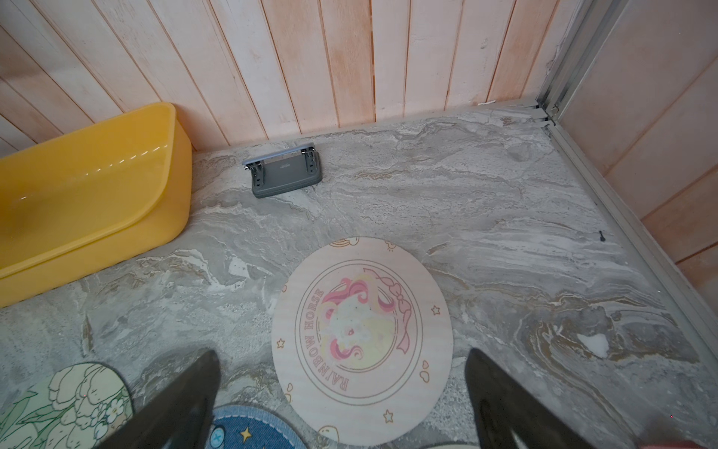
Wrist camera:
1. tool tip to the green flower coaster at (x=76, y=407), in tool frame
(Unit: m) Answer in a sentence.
Move the gripper 0.280 m to the left, 0.187 m down and 0.086 m forward.
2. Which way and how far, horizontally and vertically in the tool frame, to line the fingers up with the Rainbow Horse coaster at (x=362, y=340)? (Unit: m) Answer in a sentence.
In gripper coordinates, pointing the fingers straight at the Rainbow Horse coaster at (x=362, y=340) calls for a shift of 0.015 m to the right and 0.120 m down.
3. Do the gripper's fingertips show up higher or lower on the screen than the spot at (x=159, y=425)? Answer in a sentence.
The gripper's fingertips are higher in the photo.
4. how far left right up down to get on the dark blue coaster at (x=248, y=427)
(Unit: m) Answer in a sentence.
Translate 0.089 m to the left and 0.166 m down.
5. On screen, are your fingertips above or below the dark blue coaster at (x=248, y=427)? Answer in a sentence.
The fingertips appear above the dark blue coaster at (x=248, y=427) in the picture.
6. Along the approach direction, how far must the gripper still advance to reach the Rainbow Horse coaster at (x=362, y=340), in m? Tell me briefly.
0.110 m more.
